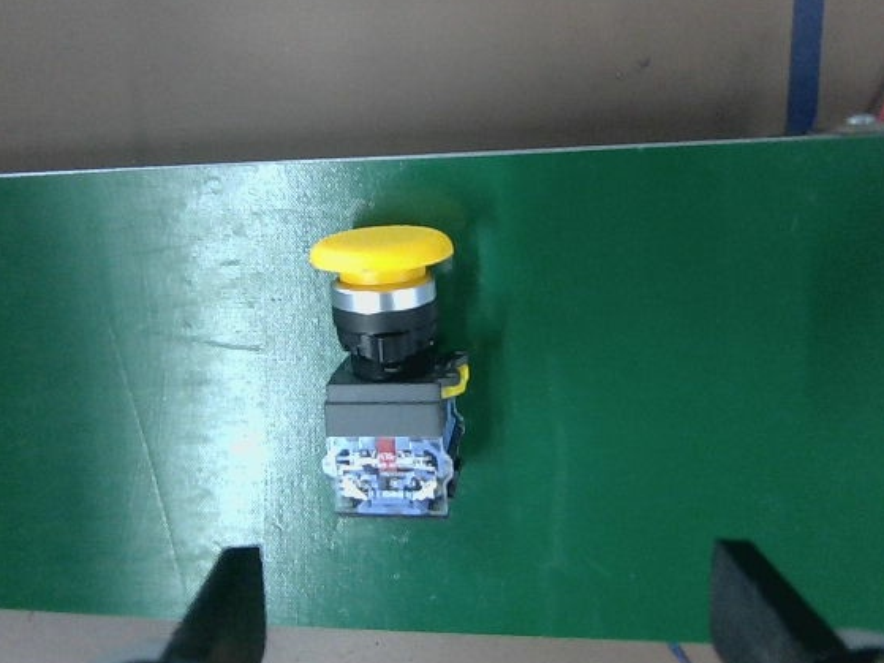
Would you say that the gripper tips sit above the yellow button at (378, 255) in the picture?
No.
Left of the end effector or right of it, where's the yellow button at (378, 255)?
left
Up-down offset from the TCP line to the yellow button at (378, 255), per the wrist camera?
2.6 inches up in the tool frame.
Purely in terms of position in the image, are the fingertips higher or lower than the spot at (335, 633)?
The fingertips are higher in the image.
